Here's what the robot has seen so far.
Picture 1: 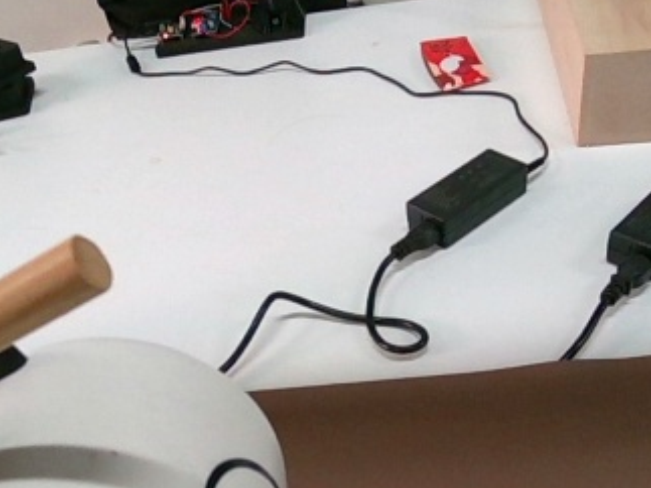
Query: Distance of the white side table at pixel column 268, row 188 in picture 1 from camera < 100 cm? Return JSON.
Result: {"answer": true}
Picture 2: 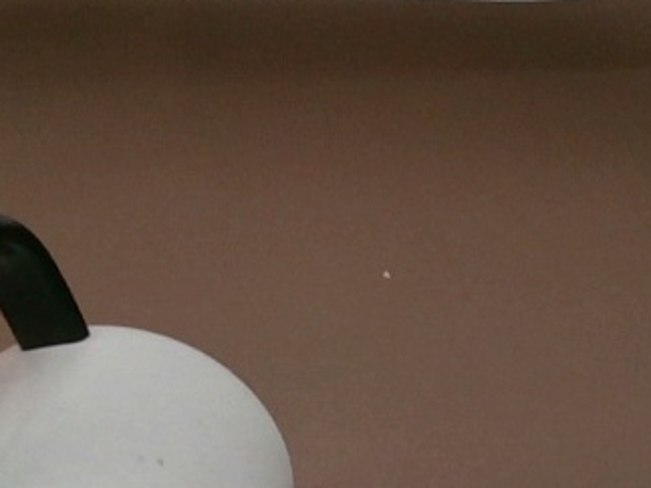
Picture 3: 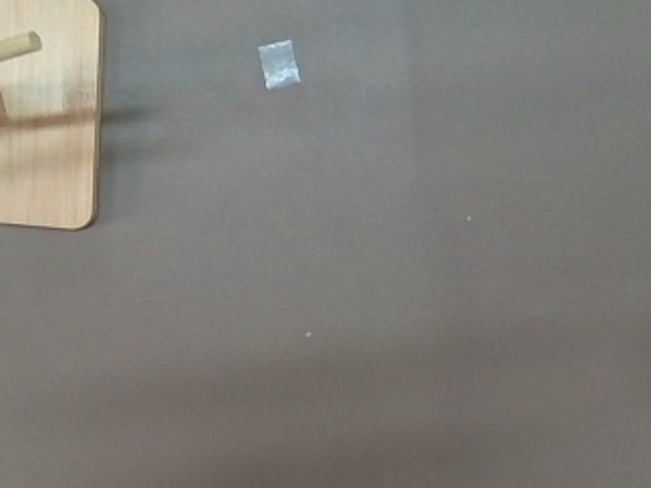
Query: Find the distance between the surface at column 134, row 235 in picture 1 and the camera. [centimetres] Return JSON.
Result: {"answer_cm": 73.5}
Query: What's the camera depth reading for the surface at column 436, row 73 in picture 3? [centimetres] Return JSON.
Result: {"answer_cm": 57.5}
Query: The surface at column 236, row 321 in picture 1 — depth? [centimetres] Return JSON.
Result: {"answer_cm": 61.4}
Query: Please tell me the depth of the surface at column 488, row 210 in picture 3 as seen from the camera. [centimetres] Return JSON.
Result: {"answer_cm": 58.1}
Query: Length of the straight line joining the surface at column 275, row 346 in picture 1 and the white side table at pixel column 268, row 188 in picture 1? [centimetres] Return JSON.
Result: {"answer_cm": 21.9}
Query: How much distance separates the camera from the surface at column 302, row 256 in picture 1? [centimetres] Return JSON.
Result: {"answer_cm": 67.0}
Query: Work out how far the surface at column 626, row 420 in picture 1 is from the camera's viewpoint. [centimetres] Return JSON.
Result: {"answer_cm": 48.0}
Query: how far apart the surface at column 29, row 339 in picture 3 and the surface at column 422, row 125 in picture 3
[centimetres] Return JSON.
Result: {"answer_cm": 33.0}
